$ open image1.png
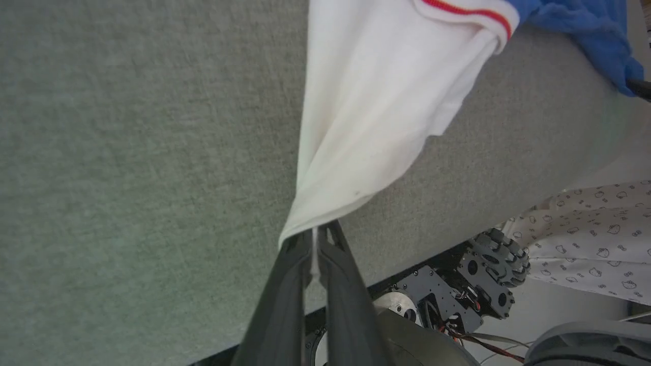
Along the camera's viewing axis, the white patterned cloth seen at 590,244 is 17.5 in out.
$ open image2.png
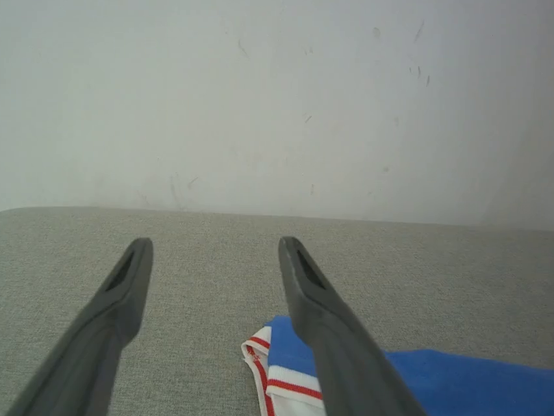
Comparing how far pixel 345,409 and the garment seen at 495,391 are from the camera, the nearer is pixel 345,409.
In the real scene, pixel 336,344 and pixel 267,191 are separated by 21.8 in, point to point.
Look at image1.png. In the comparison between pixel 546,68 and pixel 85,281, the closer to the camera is pixel 85,281.
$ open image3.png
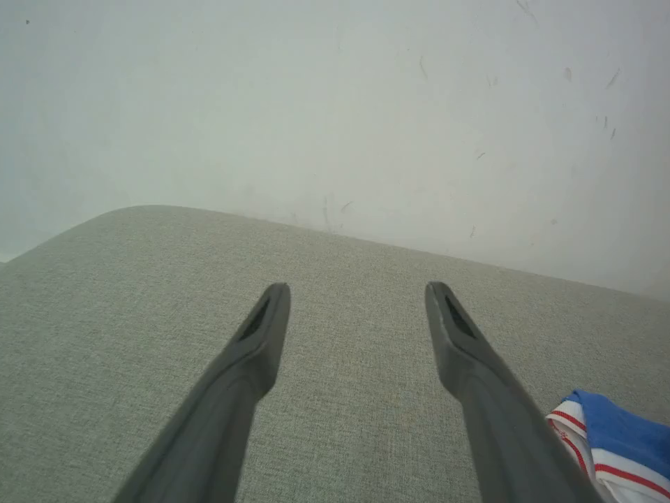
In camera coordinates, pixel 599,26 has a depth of 16.4 in.
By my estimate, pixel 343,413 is 8.8 in from the camera.
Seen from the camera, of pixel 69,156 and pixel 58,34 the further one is pixel 69,156.
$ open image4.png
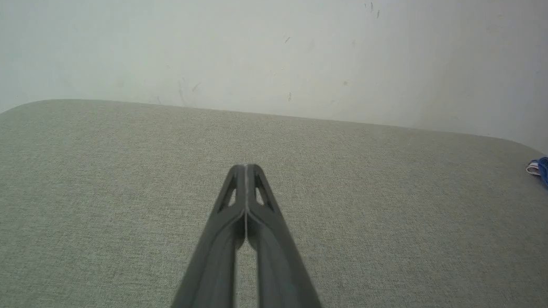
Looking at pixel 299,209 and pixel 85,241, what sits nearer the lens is pixel 85,241.
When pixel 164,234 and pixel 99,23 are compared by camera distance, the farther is pixel 99,23.
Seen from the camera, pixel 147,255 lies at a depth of 8.1 in.
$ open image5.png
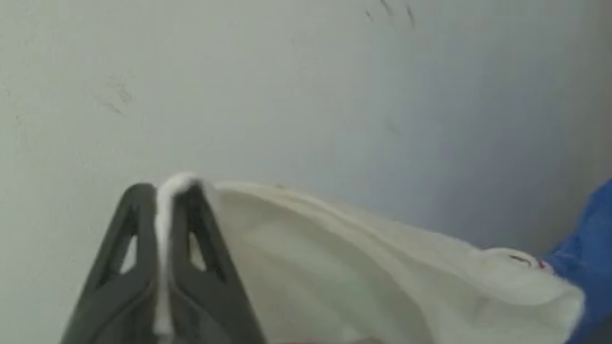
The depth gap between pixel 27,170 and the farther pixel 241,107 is 2.5 in.
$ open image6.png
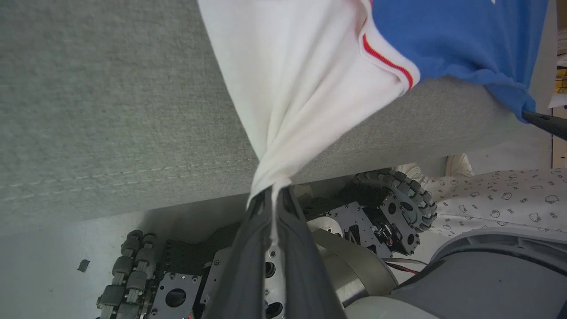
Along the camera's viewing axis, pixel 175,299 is 9.1 in out.
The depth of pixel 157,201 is 5.2 in.
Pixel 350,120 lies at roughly 5.2 in from the camera.
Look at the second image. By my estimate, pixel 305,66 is 20.6 in from the camera.
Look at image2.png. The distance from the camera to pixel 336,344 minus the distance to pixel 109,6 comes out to -15.2 in.
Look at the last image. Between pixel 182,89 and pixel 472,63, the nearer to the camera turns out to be pixel 182,89.
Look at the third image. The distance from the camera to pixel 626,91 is 17.3 in.
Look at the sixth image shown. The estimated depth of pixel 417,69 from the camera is 5.9 in.
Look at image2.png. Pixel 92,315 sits 2.6 in from the camera.
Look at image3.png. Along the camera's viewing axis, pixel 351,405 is 9.1 in out.
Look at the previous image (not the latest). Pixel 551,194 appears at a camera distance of 19.9 in.
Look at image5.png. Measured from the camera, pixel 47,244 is 10.1 in away.
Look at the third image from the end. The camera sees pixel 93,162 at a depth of 11.4 in.
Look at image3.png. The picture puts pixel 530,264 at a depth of 23.2 in.
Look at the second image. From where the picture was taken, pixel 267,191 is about 24.5 in away.
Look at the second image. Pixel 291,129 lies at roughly 22.4 in from the camera.
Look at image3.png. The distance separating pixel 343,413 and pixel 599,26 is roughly 22.4 in.
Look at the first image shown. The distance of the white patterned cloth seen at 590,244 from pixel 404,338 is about 17.8 in.
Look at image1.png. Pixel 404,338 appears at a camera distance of 10.8 in.
